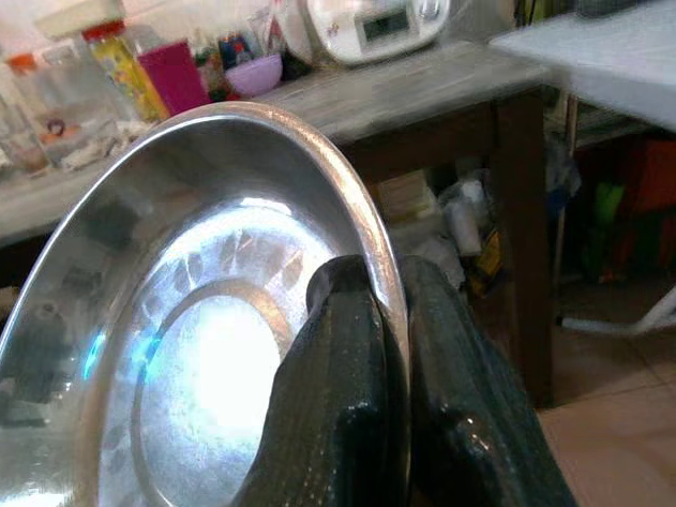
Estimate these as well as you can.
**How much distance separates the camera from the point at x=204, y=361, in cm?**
Somewhere near 15 cm.

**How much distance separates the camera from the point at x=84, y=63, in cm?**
Somewhere near 107 cm.

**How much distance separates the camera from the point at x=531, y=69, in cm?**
Somewhere near 56 cm.

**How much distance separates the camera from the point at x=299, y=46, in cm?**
Somewhere near 106 cm.

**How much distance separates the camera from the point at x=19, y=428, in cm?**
Somewhere near 16 cm.

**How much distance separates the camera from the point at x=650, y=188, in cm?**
Somewhere near 95 cm.

